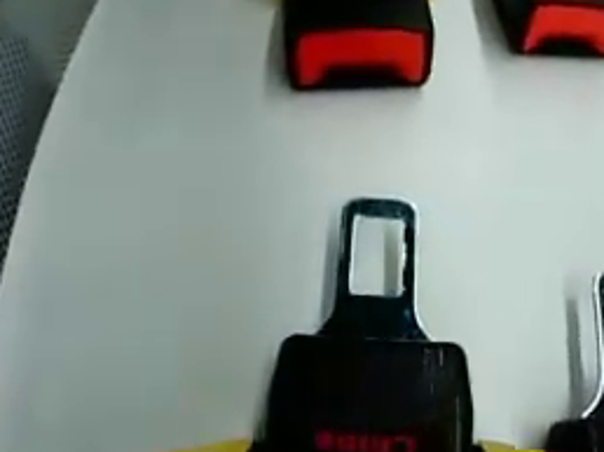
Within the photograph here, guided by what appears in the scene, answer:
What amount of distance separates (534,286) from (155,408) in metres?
0.124

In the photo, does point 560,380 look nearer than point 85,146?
Yes

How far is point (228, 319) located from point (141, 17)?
0.148m

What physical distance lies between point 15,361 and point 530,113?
0.209 meters

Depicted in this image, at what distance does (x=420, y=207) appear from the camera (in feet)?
0.524

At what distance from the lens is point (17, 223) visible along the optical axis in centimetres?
17.2

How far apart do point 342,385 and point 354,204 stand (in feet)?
0.201

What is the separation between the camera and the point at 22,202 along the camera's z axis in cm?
17.5

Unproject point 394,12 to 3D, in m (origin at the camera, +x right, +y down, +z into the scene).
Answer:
(0.031, -0.073, 0.158)

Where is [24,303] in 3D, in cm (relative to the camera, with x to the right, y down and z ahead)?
(-10.0, 2.8, 15.8)

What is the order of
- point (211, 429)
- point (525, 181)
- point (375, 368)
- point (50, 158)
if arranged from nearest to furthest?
point (375, 368), point (211, 429), point (525, 181), point (50, 158)

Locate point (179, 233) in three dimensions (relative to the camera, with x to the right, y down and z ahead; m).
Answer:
(-0.041, 0.003, 0.164)

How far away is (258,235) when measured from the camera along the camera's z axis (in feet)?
0.528

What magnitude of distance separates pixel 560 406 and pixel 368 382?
65mm

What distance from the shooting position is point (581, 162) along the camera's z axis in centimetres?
16.1

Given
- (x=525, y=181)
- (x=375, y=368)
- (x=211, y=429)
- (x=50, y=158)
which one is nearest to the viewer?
(x=375, y=368)

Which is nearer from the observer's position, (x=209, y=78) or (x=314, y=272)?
(x=314, y=272)

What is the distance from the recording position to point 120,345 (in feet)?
0.492

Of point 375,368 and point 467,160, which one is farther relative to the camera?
point 467,160

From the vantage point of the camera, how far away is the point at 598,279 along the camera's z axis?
13.7 cm

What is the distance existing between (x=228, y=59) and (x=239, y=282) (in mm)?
93

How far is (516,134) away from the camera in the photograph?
16.7 cm

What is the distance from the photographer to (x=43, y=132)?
0.617 ft
